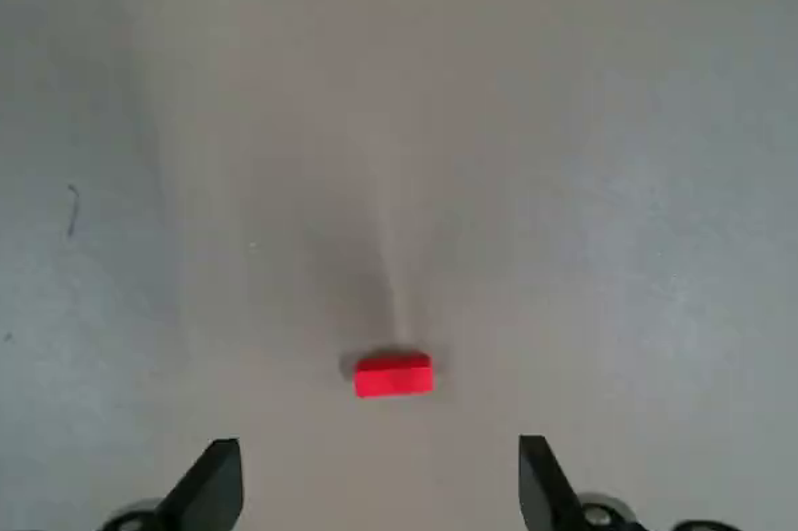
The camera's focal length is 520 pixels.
- Along the gripper's forward direction, how far do the fingertips have left to the small red rectangular block (cm)? Number only.
= 5.5
